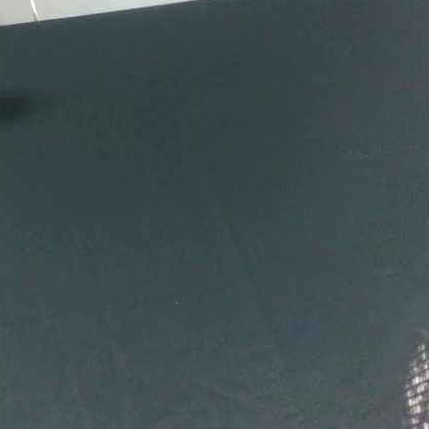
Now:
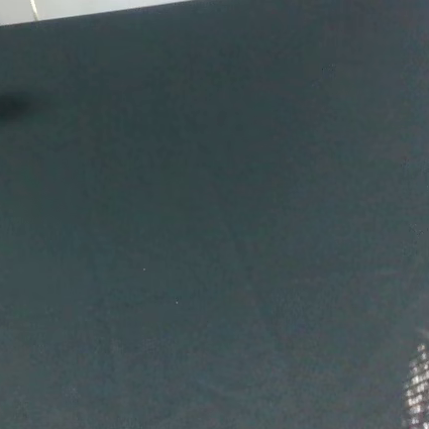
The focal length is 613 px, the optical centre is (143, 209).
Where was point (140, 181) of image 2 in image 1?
[140, 181]
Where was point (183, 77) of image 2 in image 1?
[183, 77]
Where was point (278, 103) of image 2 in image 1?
[277, 103]
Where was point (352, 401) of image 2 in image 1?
[353, 400]
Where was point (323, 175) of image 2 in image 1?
[323, 175]
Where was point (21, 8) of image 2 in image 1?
[21, 8]
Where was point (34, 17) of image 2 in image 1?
[35, 18]
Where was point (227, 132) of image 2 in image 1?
[227, 133]
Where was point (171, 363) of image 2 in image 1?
[171, 363]
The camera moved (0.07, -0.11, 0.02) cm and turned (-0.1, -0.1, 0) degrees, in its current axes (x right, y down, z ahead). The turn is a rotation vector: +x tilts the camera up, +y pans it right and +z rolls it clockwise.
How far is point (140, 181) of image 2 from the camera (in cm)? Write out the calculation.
Match in image 1: (140, 181)
Lens distortion: small
With the camera's turn undone = (140, 181) rotated by (0.1, 0.1, 0) degrees = (141, 180)
Shift in x = 141 - 140 = 1 px, too small to triangulate
Depth ≈ 50.2 cm
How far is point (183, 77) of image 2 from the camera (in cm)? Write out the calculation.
Match in image 1: (183, 77)
Lens distortion: small
With the camera's turn undone = (183, 77) rotated by (0.1, 0.1, 0) degrees = (184, 76)
Shift in x = 184 - 183 = 1 px, too small to triangulate
Depth ≈ 58.3 cm
